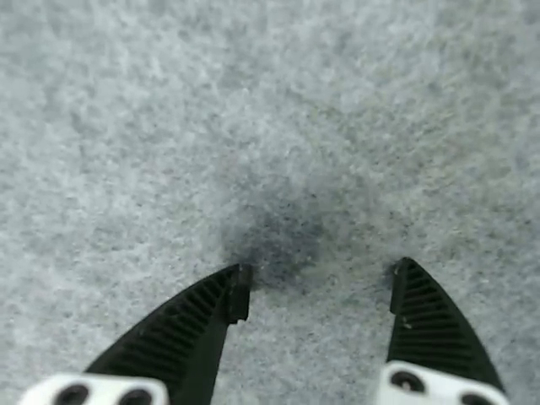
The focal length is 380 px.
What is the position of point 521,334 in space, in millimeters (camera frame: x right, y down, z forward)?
(89, 46, 131)

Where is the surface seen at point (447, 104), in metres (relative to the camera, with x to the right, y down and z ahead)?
(0.046, -0.024, 0.095)

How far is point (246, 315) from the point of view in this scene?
112mm

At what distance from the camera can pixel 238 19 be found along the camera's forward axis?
3.42 inches

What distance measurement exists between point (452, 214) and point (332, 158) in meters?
0.04

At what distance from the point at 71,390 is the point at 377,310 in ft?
0.30

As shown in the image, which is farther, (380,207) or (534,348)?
(534,348)

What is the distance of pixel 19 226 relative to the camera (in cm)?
11.2

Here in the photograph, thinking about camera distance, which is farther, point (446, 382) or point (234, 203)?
point (234, 203)

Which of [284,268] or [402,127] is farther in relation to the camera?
[284,268]

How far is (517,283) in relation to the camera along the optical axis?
121mm

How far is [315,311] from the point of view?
12.7 cm

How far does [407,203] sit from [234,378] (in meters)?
0.09

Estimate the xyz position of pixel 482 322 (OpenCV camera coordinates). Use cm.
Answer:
(7.4, 4.1, 12.9)

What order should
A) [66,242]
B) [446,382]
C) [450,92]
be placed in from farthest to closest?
[66,242] → [450,92] → [446,382]

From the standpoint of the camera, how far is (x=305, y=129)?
9.9 cm

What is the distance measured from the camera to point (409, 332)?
0.09m

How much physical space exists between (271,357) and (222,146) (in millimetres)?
80

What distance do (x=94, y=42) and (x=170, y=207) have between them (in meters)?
0.04

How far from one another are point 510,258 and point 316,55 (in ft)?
0.28

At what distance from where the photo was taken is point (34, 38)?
0.09 metres

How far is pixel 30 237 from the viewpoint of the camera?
11.3cm

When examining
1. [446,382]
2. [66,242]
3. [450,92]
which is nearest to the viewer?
[446,382]
